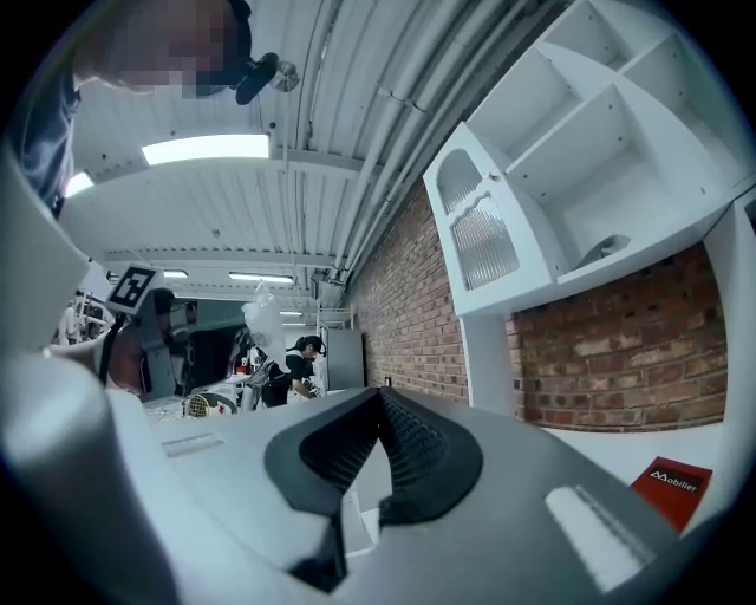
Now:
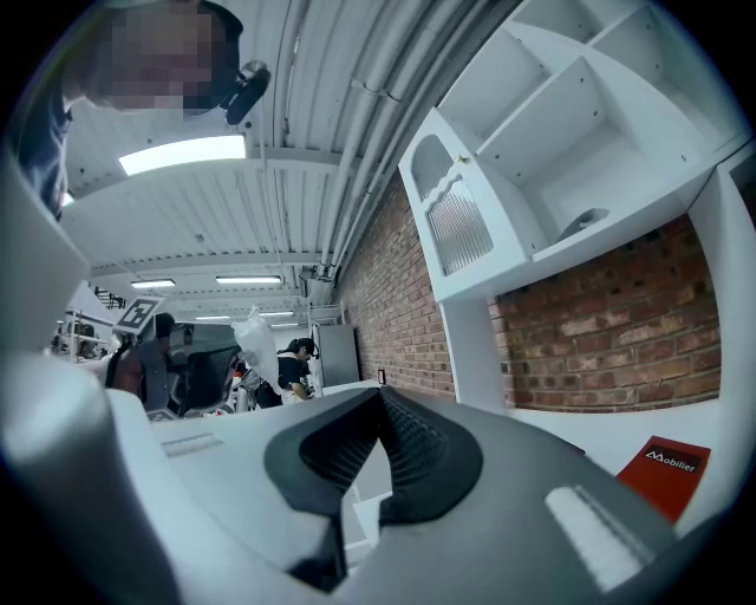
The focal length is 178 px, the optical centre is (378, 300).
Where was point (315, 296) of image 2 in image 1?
[326, 298]
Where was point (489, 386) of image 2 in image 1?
[501, 402]
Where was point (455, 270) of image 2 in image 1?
[478, 285]
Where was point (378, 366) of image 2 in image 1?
[385, 374]
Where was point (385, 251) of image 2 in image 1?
[401, 259]
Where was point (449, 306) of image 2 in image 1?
[469, 321]
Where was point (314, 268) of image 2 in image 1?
[327, 271]
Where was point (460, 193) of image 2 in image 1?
[487, 210]
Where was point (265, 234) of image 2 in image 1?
[281, 234]
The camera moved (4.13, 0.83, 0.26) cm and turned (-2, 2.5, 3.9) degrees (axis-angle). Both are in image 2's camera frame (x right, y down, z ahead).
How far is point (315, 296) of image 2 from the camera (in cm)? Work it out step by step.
Same point in image 1: (326, 298)
Lens distortion: small
Without the rotation = (326, 298) rotated by (2, -2.5, -3.9) degrees = (317, 296)
Disparity in x = 317 - 315 = 2 px, too small to triangulate
Estimated depth ~ 381.8 cm
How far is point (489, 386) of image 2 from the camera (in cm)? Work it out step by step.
Same point in image 1: (501, 402)
Lens distortion: too large to triangulate
Estimated depth ~ 50.5 cm
